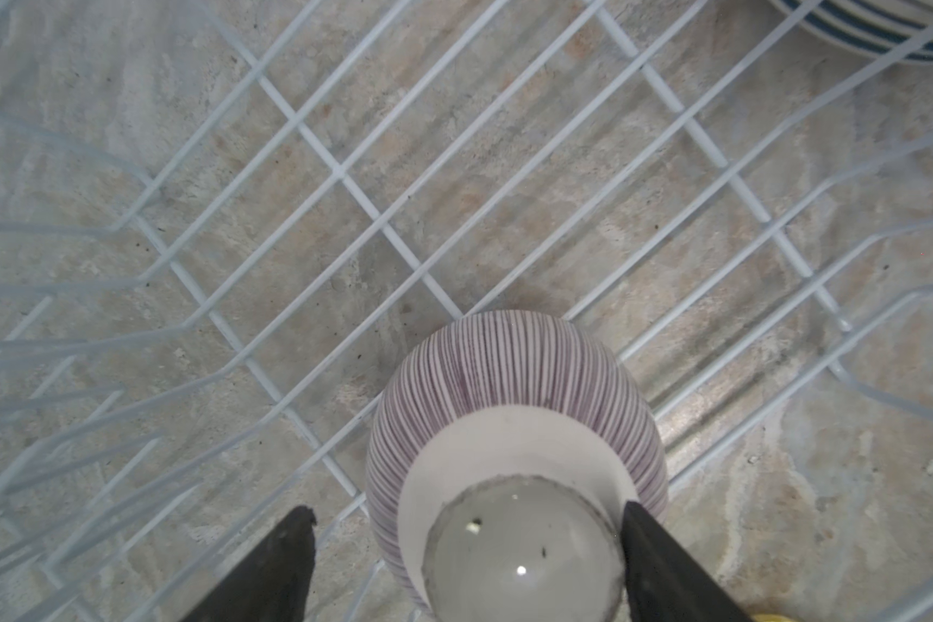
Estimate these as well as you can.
Operator: right shift needed to reach the dish rack seen at <79, 494>?
A) Yes B) No
Robot: B
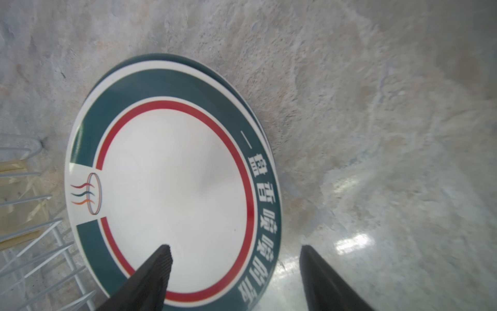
Operator: right shift needed to reach the plate seen at <171, 177>?
A) Yes B) No
Robot: B
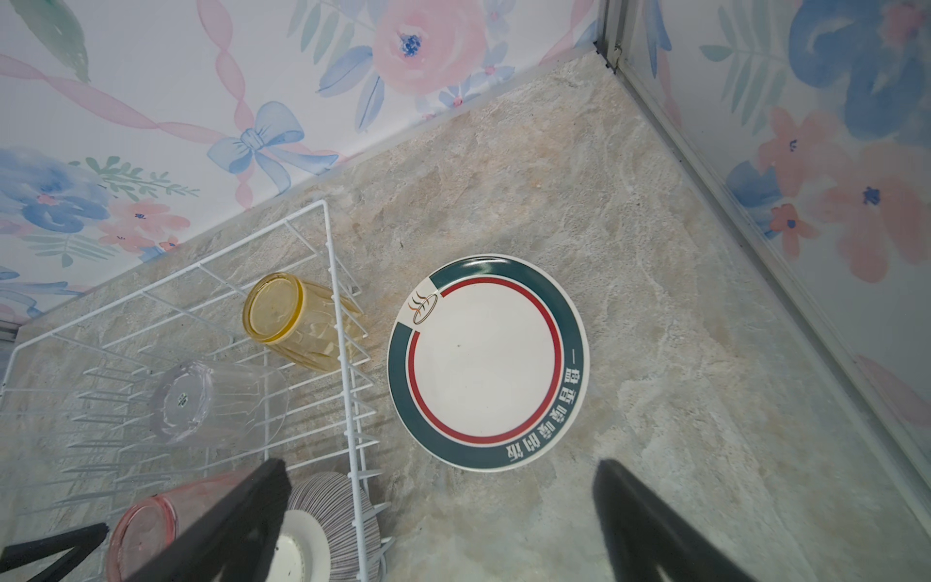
Operator: right shift needed to reach the plate seen at <489, 344>?
A) No B) Yes
Robot: B
